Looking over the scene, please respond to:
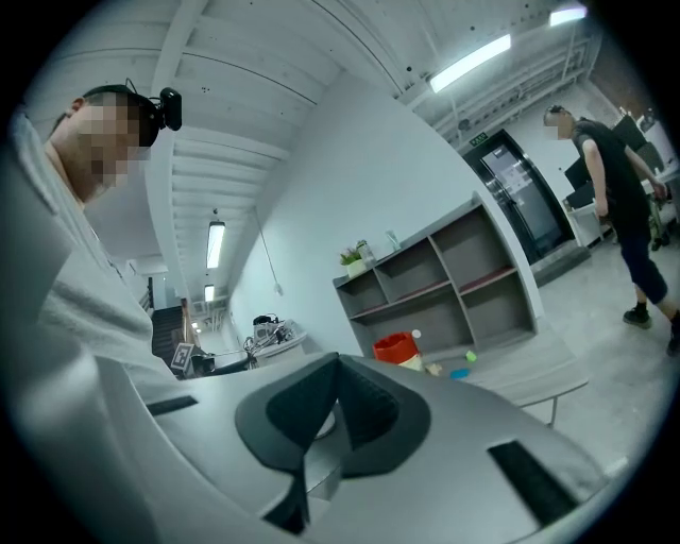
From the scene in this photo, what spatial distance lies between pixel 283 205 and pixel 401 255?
51.32 inches

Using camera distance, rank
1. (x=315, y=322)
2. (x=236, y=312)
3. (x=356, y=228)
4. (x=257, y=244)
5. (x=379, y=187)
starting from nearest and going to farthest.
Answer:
(x=379, y=187) → (x=356, y=228) → (x=315, y=322) → (x=257, y=244) → (x=236, y=312)

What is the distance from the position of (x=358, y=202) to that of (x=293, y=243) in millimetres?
781

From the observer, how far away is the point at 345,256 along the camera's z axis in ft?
3.06

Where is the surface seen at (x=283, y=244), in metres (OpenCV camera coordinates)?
(-0.594, -0.270, 1.610)

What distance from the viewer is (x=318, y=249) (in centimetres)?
125.7

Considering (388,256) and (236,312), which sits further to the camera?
(236,312)

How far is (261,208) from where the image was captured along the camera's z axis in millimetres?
1899

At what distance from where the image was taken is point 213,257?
2078 mm

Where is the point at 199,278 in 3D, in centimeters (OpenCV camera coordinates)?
(-320.7, 18.8, 295.7)

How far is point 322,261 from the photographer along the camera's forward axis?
1240 mm

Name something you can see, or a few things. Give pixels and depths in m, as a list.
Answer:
- container (396, 347): 0.567 m

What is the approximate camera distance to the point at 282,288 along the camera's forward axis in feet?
5.71

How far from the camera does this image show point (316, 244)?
126.8cm

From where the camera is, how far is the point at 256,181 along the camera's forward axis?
1.69 m

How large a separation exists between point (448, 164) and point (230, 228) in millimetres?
2779

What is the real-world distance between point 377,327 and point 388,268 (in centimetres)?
38.5

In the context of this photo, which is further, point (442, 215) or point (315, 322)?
point (315, 322)
